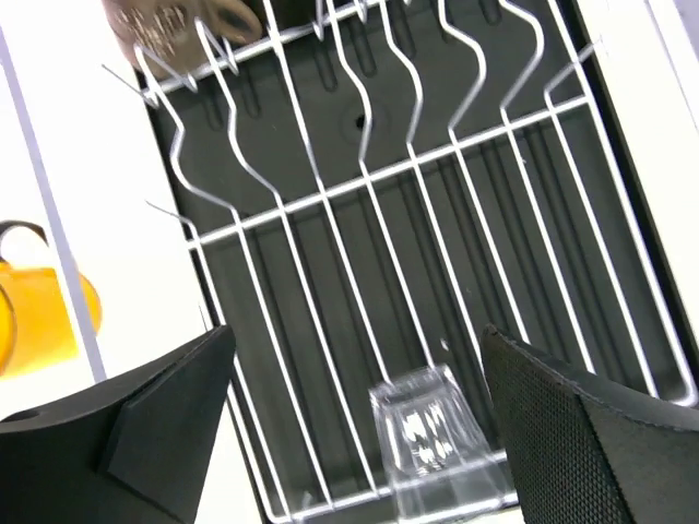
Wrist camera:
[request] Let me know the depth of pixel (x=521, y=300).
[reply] 28.1 cm.
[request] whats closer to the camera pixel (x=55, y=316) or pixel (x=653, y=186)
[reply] Pixel (x=653, y=186).
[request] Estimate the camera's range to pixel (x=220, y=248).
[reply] 30.5 cm.
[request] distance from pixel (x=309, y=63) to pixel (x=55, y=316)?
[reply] 26.1 cm.
